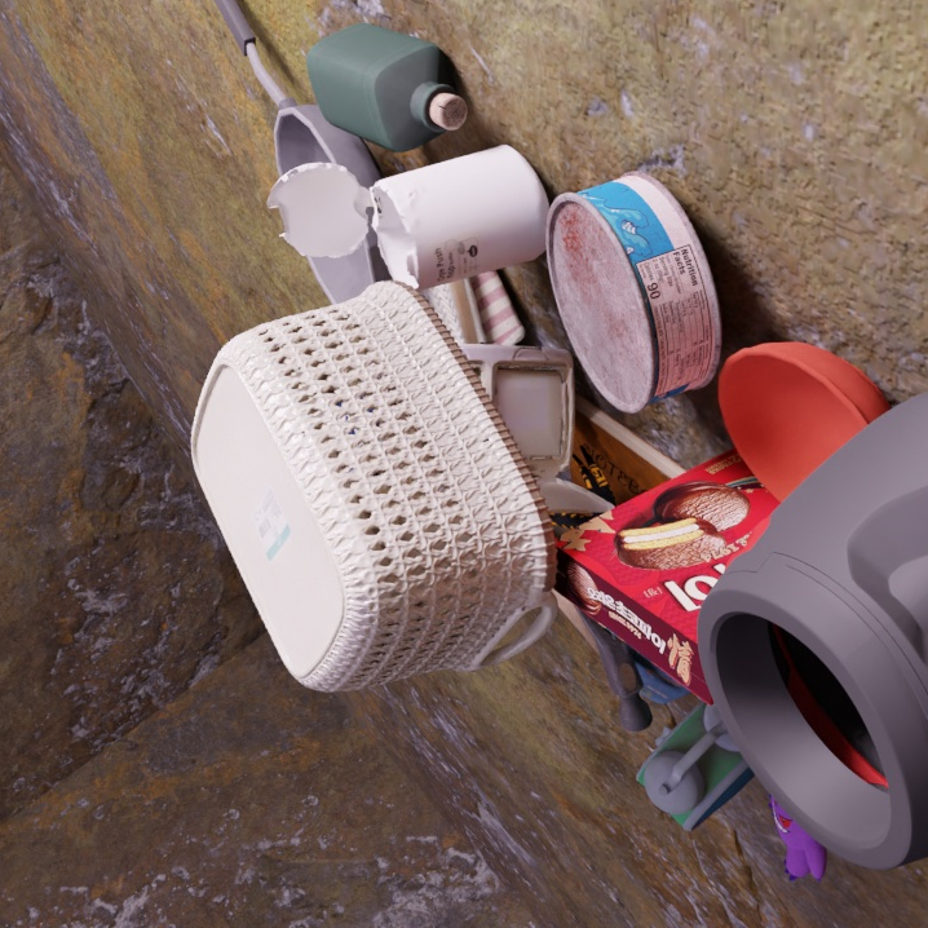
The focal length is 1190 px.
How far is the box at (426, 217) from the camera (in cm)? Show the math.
Opposite edges: (283, 232), (548, 208)
True size ≈ 17.3 cm
Size in the image = √((548 - 283)² + (232 - 208)²) = 266 px
Distance from the camera = focal length × true size / size in the image = 1190 × 17.3 / 266 = 77.4 cm
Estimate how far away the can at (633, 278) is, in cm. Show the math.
Opposite edges: (599, 183), (671, 396)
True size ≈ 12.8 cm
Size in the image = √((671 - 599)² + (396 - 183)²) = 225 px
Distance from the camera = focal length × true size / size in the image = 1190 × 12.8 / 225 = 67.7 cm
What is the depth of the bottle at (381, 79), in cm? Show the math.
Opposite edges: (309, 82), (456, 82)
True size ≈ 9.6 cm
Size in the image = 456 - 309 = 147 px
Distance from the camera = focal length × true size / size in the image = 1190 × 9.6 / 147 = 77.7 cm
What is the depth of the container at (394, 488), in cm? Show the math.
Opposite edges: (295, 314), (449, 670)
True size ≈ 23.8 cm
Size in the image = √((449 - 295)² + (670 - 314)²) = 388 px
Distance from the camera = focal length × true size / size in the image = 1190 × 23.8 / 388 = 73.0 cm
